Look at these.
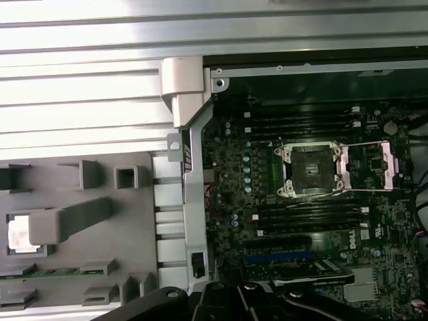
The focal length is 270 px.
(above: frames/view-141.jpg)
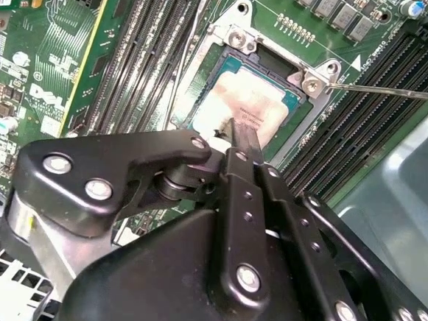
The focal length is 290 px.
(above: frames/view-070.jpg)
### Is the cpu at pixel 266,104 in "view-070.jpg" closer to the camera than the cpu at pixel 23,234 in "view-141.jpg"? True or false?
true

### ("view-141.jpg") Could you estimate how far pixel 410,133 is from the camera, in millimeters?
386

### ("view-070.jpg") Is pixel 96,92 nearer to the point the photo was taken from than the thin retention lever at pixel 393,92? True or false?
false

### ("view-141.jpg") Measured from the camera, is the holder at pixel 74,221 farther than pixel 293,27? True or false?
false

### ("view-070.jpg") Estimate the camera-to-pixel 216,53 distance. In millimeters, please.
153

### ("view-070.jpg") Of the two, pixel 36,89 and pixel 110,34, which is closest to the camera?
pixel 110,34

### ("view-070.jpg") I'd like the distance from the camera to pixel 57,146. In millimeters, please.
74

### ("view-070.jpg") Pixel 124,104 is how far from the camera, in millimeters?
167

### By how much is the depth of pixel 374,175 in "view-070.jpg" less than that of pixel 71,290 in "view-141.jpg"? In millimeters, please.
186

